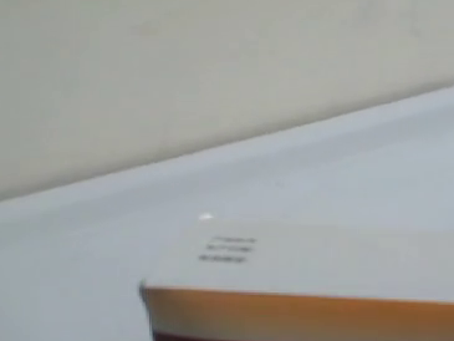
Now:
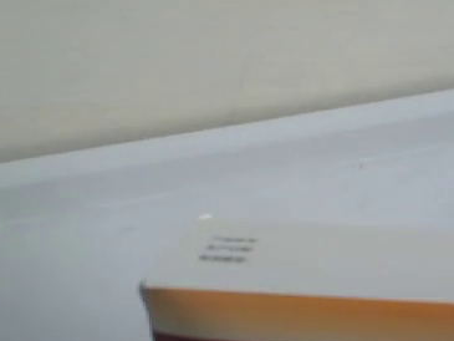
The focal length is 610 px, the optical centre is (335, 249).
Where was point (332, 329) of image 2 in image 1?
moved
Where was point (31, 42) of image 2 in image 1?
out of view
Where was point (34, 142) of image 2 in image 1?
out of view
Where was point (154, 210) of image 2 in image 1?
[106, 244]
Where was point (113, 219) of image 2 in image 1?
[72, 254]
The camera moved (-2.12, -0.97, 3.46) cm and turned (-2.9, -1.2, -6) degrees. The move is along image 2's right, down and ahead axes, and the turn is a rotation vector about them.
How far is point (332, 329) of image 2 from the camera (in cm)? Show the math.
Same point in image 1: it moved, so can't triangulate
Depth by eye ≈ 8.2 cm
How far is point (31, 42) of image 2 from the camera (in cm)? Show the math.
Same point in image 1: out of view, so can't triangulate
Depth by eye ≈ 17.5 cm
